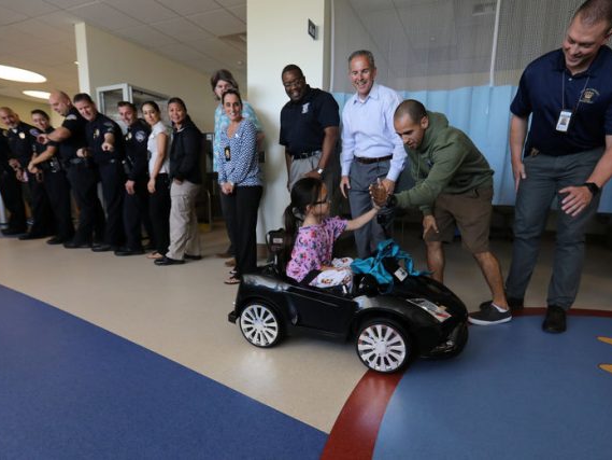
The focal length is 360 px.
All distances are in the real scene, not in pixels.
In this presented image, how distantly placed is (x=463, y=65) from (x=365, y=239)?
148cm

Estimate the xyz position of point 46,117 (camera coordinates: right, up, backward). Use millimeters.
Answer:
(-2777, 1197, -3782)

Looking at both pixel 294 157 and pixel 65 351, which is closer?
pixel 65 351

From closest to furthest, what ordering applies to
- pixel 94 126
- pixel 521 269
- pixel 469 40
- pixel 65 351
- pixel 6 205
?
pixel 65 351 < pixel 521 269 < pixel 469 40 < pixel 94 126 < pixel 6 205

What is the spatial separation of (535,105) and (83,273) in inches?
123

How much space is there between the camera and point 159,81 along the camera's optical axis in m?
6.12

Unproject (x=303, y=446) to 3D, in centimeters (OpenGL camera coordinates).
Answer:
(-1, -62, -102)

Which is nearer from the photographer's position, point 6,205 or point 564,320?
point 564,320

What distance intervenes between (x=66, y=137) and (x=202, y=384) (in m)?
3.09

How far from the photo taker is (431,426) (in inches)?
43.3

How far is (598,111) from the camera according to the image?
1559 millimetres

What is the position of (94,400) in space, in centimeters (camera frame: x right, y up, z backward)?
(-72, -58, -121)

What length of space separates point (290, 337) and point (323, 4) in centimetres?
246

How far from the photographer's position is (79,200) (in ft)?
11.6

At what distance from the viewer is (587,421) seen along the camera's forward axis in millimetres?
1120

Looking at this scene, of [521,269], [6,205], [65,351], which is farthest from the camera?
[6,205]

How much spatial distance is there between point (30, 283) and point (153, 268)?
2.62 ft

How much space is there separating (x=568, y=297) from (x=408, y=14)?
2205mm

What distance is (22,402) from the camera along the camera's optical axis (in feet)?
3.92

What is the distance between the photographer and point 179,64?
6513 mm

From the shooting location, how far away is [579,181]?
169 centimetres

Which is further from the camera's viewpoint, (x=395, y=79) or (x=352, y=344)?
(x=395, y=79)

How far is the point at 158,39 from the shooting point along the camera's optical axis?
532 cm
